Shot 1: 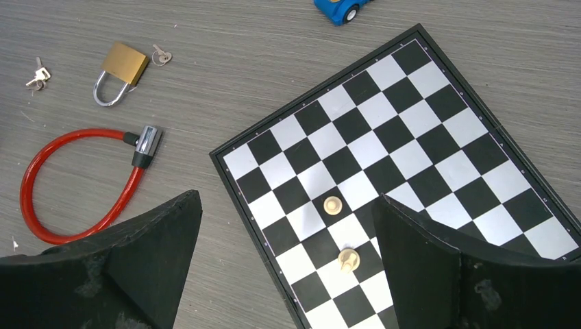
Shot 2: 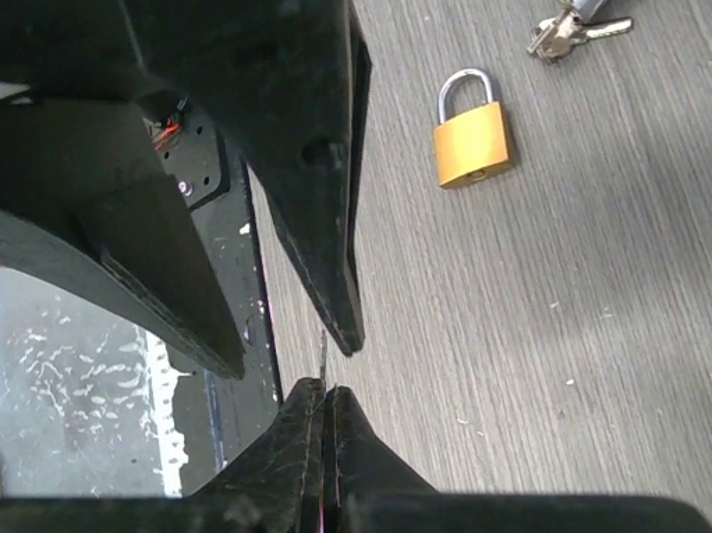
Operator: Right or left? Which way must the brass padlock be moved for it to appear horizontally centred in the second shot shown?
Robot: left
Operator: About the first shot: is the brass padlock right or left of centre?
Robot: left
